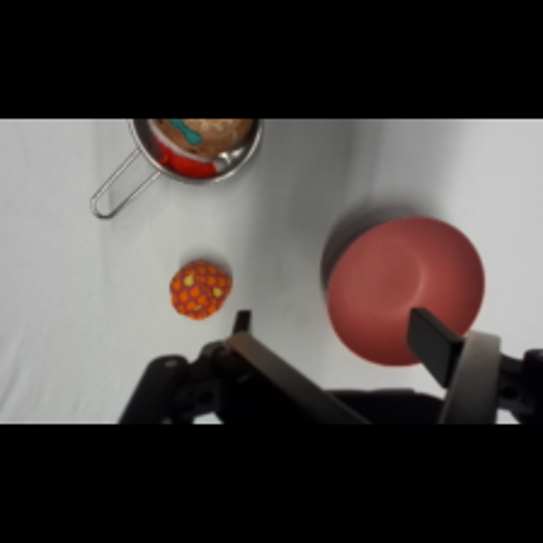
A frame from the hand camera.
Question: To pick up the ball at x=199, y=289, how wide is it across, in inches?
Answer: ~2.5 in

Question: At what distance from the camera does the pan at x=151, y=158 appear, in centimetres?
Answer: ~29.9 cm

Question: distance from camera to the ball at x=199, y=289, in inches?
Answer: ~13.0 in

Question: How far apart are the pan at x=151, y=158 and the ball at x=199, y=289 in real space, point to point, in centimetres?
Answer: ~14.5 cm

